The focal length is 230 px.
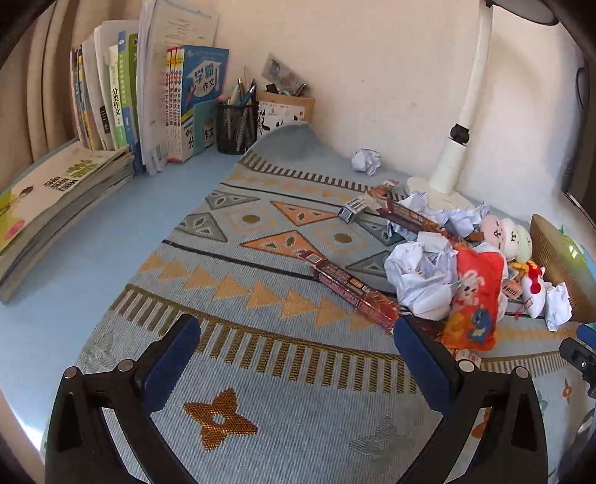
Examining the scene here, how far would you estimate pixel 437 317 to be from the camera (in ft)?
0.462

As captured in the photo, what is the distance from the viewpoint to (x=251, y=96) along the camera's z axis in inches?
13.10

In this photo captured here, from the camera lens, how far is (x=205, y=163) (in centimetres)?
35.9

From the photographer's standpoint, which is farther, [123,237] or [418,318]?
[123,237]

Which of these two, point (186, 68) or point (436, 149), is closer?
point (186, 68)

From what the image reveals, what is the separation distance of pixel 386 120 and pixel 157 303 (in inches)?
17.70

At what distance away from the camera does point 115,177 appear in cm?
26.0

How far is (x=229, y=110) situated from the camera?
34.5cm

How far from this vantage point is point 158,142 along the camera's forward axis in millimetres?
300

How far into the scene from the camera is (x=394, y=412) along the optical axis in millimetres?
110

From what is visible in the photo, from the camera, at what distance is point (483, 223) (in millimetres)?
215

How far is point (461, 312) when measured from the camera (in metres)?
0.128

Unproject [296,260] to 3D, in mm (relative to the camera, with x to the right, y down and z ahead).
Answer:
(-2, 17, 207)

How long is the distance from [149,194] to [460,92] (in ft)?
1.838

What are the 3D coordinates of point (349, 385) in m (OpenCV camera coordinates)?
(0.033, 0.091, 0.125)

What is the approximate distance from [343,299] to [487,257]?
132 mm

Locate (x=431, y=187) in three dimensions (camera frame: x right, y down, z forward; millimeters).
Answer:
(243, -100, 364)

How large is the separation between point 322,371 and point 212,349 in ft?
0.239

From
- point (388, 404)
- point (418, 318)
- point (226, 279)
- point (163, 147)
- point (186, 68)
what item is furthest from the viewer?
point (163, 147)

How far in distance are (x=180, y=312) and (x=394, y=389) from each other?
16.0 cm

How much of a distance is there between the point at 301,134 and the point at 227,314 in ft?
0.996

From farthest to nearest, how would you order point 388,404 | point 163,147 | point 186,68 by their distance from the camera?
point 163,147, point 186,68, point 388,404

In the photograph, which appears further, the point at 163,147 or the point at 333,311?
the point at 163,147
